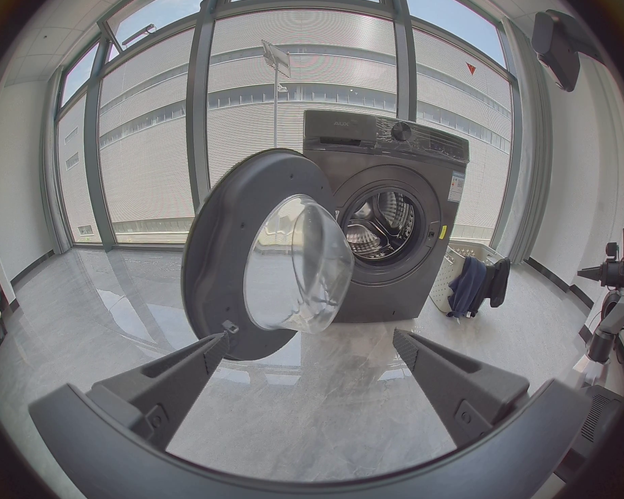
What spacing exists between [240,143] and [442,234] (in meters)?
1.324

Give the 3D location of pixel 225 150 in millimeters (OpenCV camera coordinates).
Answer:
(-630, -725, 1096)

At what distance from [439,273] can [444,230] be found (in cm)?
40.9

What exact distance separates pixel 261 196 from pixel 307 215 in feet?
0.346

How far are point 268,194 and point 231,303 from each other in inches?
6.56

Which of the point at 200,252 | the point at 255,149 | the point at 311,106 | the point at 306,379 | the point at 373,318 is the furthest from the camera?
the point at 255,149

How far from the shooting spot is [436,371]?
5.6 cm

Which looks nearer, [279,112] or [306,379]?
[306,379]

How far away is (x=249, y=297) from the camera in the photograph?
263mm

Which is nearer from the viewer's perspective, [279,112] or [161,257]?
[279,112]

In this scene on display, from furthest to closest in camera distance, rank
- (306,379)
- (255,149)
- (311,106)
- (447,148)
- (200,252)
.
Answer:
(255,149)
(311,106)
(306,379)
(447,148)
(200,252)

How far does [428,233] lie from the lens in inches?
23.05

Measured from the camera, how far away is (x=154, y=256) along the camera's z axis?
4.081 ft

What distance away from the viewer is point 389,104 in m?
0.957

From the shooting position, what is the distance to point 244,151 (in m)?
1.111

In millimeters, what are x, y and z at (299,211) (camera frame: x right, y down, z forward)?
(-22, -66, 307)

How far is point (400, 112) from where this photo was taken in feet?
3.099

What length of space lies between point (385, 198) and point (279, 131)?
3.012 feet

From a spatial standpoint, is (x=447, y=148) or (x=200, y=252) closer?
(x=200, y=252)

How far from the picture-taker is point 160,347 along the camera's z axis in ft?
1.812

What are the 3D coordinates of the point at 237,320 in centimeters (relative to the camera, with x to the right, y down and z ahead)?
(-11.4, 11.1, 24.9)

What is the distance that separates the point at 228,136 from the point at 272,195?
1.207 metres

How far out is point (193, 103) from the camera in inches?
31.83
